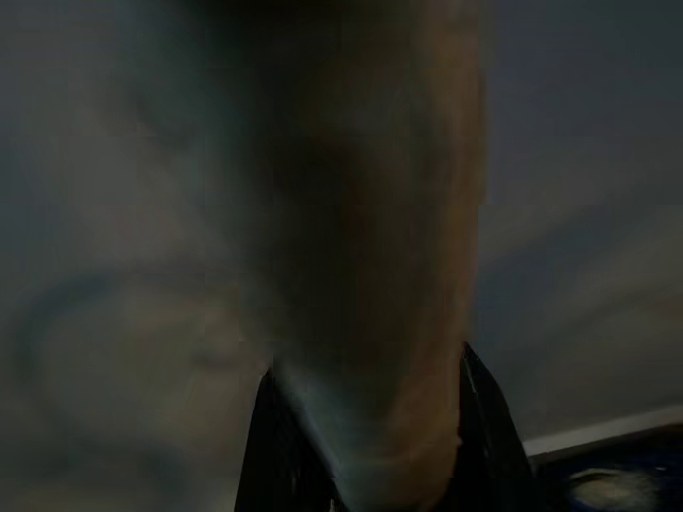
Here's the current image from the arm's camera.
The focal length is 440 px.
Could you check which is nearer to the camera, the point at [488, 444] or the point at [234, 46]?
point at [488, 444]
Could you check which is nearer to the camera, the point at [448, 479] or the point at [216, 42]?
point at [448, 479]
What distance separates the point at [234, 46] from the point at [263, 459], in mm? A rough figure will do. Leave out the unit.
83
Could you estimate how far the point at [364, 473] is from the camera, in mm? A rough figure will do. Leave out the unit.
65
